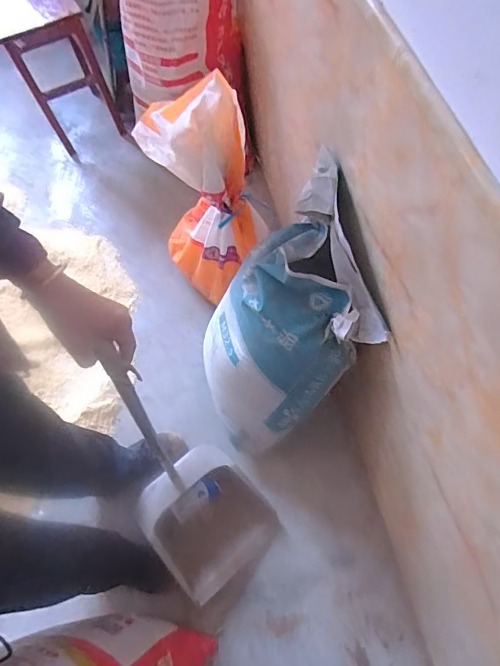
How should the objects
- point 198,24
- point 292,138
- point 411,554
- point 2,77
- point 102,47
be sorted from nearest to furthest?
point 411,554 < point 292,138 < point 198,24 < point 102,47 < point 2,77

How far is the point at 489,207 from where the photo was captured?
1.310ft

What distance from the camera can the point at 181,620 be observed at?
45.32 inches

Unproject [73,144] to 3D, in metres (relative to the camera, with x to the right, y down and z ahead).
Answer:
(-0.658, -0.709, 1.768)

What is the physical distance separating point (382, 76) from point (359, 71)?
0.09m

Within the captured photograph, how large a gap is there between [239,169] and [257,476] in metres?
0.77

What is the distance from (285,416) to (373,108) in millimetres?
673

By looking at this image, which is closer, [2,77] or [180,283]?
[180,283]

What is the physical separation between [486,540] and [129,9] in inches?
56.14

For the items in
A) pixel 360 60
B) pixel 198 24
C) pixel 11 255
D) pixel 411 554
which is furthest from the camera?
pixel 198 24

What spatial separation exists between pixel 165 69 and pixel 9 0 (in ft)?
1.70

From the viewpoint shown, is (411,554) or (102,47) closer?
(411,554)

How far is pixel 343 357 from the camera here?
89.3 cm

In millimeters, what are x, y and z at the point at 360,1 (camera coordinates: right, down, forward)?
(135, -402, 546)

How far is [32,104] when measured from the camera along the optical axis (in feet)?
5.90

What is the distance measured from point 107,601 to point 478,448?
0.97 metres

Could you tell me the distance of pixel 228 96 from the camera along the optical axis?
0.79 metres

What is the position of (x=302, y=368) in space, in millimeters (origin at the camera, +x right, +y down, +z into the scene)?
(106, 72, 904)

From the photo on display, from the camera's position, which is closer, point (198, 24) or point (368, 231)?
point (368, 231)

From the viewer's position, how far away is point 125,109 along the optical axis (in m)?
1.79

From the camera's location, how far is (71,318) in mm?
502

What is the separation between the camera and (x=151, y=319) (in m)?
1.45

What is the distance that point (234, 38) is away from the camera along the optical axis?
1.32 m
